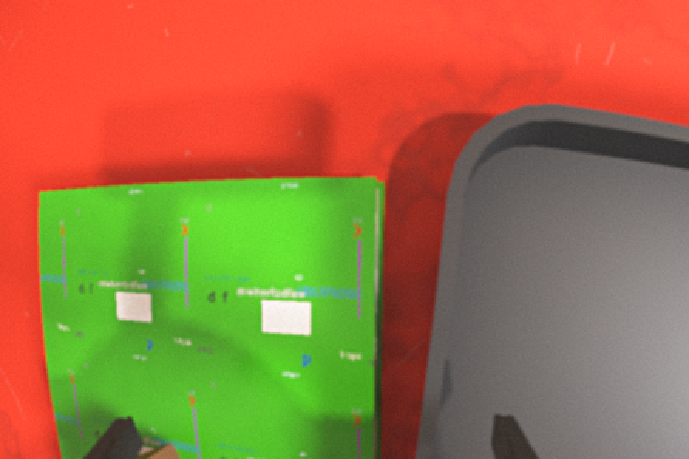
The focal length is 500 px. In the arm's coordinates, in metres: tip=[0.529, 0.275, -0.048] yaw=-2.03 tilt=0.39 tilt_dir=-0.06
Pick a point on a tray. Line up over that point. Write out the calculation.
Tray: pixel (654, 333)
Spot straight below the gripper: (333, 399)
Gap right in the image: about 0.094 m
Gap up in the image: about 0.014 m
Image right, in the arm's axes = (cos(yaw), sin(yaw)) = (cos(-2.03), sin(-2.03)) = (-0.443, -0.896)
Image up, in the arm's axes = (-sin(yaw), cos(yaw)) = (0.896, -0.443)
Move = gap right * image right + gap up * image up = 0.094 * (-0.443, -0.896) + 0.014 * (0.896, -0.443) = (-0.029, -0.090) m
Goal = tip + move = (0.529, 0.275) + (-0.029, -0.090) = (0.500, 0.185) m
Distance to move = sqrt((-0.029)^2 + (-0.090)^2) = 0.095 m
Lined up to begin with (within 0.02 m)? 0.095 >= 0.02, so no
